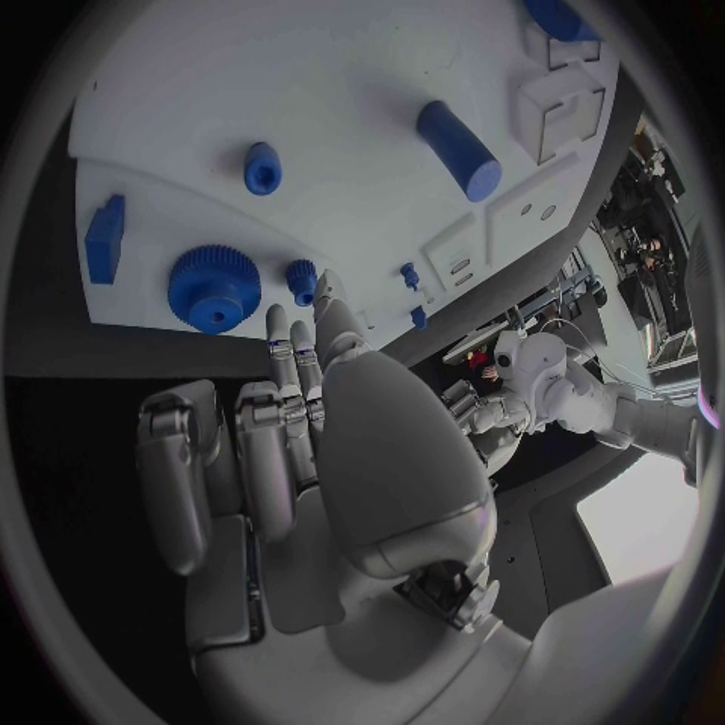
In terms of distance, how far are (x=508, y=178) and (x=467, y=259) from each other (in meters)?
0.081

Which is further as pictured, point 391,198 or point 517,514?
point 517,514

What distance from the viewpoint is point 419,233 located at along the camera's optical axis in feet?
0.472

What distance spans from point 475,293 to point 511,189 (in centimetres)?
22.0

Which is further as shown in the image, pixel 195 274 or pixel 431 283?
pixel 431 283

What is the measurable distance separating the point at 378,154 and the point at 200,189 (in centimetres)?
7.6

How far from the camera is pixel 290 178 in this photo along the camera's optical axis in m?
0.070

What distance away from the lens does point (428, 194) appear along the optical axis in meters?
0.109

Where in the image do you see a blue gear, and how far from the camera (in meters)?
[213, 289], 0.094 meters

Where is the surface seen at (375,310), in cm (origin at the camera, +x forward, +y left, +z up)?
(23.3, -2.1, 4.9)

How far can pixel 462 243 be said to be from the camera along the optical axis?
0.527 feet

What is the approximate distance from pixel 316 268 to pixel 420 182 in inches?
3.31

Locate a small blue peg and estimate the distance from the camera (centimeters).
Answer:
[410,275], 17.5 centimeters

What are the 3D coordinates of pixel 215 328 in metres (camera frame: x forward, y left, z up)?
(0.115, 0.095, 0.018)

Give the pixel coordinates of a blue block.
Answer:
(107, 240)

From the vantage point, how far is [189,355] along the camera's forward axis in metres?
0.167

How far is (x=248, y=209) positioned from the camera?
0.236 feet

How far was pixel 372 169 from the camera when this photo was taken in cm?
7.9

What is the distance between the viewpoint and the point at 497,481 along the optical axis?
224.7cm

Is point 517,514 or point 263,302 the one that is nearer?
point 263,302
